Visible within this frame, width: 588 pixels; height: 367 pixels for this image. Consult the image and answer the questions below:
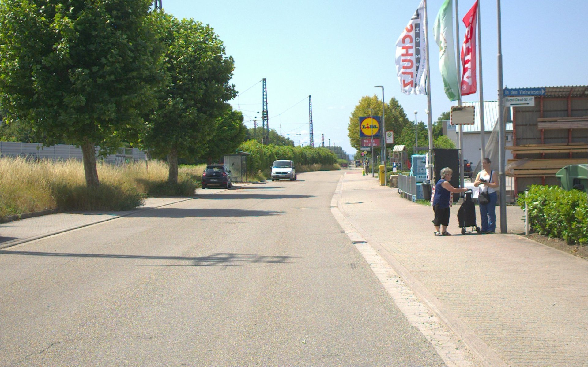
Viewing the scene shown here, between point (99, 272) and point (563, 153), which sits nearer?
point (99, 272)

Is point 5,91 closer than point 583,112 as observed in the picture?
Yes

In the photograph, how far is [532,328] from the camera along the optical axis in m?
9.58

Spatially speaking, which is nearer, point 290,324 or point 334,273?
point 290,324

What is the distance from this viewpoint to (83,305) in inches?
458

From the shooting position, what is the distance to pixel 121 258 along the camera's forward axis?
704 inches

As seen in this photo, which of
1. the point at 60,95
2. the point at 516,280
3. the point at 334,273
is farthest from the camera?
the point at 60,95

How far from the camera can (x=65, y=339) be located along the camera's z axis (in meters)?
9.25

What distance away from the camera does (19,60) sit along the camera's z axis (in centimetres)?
3509

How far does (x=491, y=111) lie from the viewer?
39475mm

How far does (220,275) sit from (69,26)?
21403mm

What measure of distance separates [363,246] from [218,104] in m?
34.5

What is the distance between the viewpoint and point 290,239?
73.7ft

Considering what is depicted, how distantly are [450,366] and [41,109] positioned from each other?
28537 millimetres

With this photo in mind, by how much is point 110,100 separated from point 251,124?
35599 millimetres

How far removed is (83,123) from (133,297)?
23.3 metres

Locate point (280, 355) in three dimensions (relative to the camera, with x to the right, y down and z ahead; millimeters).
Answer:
(-91, 1429, 8570)

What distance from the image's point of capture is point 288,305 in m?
11.6

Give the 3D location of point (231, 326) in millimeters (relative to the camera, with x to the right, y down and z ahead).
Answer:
(-581, 1402, 10078)

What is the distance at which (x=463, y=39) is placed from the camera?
37.8 metres

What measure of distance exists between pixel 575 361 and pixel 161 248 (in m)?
12.9

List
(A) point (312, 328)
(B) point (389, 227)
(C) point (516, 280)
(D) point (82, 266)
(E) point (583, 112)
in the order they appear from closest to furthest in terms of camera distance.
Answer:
(A) point (312, 328)
(C) point (516, 280)
(D) point (82, 266)
(B) point (389, 227)
(E) point (583, 112)

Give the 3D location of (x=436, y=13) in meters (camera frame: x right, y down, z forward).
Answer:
(5.50, -6.27, 39.80)
